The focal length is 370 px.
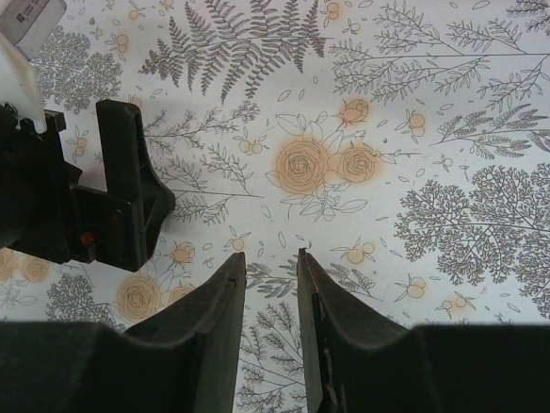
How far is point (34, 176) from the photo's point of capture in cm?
19.2

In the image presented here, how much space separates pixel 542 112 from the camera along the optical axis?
24.9 cm

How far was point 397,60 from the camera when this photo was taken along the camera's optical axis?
0.891 ft

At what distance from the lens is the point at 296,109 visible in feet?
0.936

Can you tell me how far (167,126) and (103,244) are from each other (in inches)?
4.82

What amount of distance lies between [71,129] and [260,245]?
0.661 feet

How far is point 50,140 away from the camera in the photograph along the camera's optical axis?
18.4 centimetres

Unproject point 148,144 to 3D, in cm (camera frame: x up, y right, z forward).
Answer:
(5.2, -10.6, 31.1)

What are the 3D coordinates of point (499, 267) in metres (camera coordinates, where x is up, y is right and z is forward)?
(-0.041, 0.152, 0.248)

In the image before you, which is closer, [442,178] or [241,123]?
[442,178]

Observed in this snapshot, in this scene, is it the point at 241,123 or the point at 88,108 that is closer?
the point at 241,123

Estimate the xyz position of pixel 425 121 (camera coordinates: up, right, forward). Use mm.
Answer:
(61, 107, 265)

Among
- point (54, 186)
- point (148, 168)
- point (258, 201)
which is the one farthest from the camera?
point (258, 201)

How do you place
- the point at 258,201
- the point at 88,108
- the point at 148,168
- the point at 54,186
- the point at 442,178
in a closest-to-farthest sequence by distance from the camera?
the point at 54,186
the point at 148,168
the point at 442,178
the point at 258,201
the point at 88,108

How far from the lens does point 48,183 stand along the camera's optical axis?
0.632 ft

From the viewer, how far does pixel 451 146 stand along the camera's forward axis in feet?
0.852

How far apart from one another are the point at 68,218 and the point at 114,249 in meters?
0.033

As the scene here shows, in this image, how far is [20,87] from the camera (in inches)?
6.70

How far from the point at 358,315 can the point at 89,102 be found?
0.324 metres

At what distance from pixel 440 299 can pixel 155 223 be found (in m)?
0.208

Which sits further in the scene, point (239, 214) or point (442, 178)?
point (239, 214)

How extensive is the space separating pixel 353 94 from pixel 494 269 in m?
0.158

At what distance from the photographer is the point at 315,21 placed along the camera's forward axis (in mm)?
287
